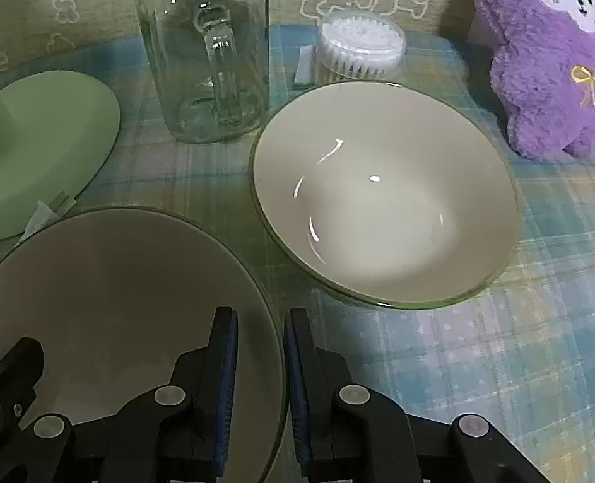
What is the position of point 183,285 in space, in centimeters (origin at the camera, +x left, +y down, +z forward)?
(4.2, 1.7, 13.9)

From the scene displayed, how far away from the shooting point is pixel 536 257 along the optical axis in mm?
227

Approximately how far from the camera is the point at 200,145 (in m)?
0.26

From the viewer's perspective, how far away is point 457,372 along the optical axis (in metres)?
0.19

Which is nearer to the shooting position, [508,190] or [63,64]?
[508,190]

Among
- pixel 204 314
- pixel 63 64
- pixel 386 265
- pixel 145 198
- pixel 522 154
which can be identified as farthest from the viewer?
pixel 63 64

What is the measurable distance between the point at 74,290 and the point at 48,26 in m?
0.29

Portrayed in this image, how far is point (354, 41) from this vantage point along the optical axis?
8.25 inches

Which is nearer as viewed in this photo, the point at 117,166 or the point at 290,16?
the point at 117,166

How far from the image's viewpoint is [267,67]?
0.741 feet

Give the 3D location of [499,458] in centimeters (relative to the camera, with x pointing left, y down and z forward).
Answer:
(-4.0, 4.2, 6.0)

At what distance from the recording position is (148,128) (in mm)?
262

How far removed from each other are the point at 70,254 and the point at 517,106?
312mm

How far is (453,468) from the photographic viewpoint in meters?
0.06

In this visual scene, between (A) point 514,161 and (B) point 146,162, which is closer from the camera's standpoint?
(B) point 146,162

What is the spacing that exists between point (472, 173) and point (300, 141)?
8.9 cm

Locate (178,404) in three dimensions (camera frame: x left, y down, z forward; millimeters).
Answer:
(24, 34, 73)

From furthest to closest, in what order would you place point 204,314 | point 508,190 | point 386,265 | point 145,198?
point 145,198
point 386,265
point 508,190
point 204,314

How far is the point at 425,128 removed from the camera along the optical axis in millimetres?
193

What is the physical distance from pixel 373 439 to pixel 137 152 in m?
0.24

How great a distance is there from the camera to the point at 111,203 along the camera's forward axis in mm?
228

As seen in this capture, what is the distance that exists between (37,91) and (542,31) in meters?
0.40

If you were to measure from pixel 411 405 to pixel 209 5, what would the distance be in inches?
8.87
